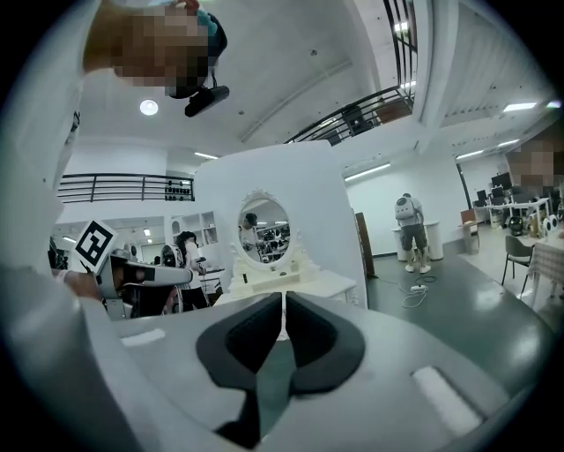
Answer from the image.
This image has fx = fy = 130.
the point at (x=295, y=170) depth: 1.41 m
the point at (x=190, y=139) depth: 3.69 m
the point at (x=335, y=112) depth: 2.40 m
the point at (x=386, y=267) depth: 2.44 m
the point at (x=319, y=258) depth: 1.27 m
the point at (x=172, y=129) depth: 3.05 m
